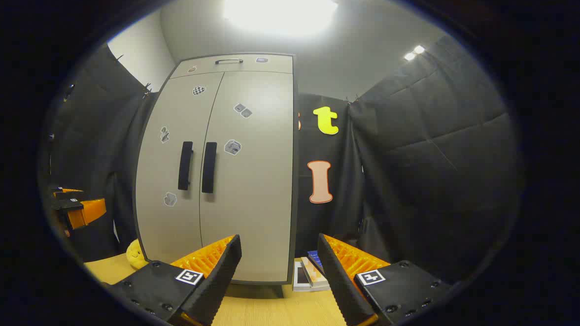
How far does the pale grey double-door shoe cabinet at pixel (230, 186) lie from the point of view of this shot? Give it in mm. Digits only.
391
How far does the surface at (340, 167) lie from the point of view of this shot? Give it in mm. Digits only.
1073
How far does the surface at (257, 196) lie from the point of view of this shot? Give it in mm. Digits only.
398
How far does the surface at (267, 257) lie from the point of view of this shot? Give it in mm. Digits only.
370
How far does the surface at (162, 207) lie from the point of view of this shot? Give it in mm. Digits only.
343
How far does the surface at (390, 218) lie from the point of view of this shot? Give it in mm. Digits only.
695
